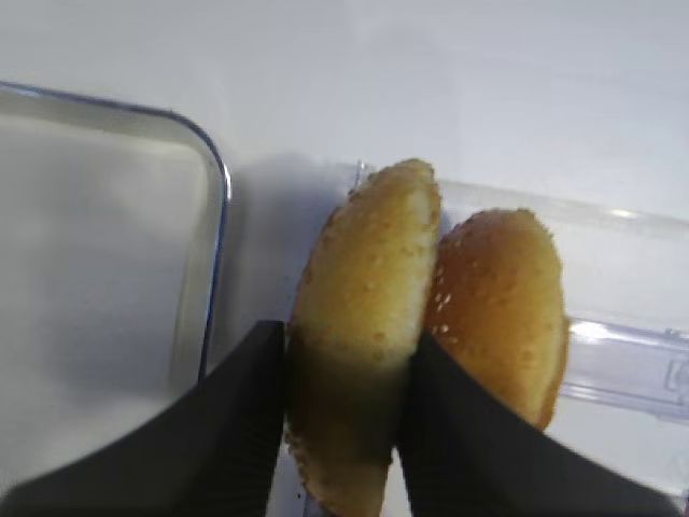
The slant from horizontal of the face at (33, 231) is 1°.
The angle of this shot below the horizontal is 82°.
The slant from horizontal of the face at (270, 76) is 0°.
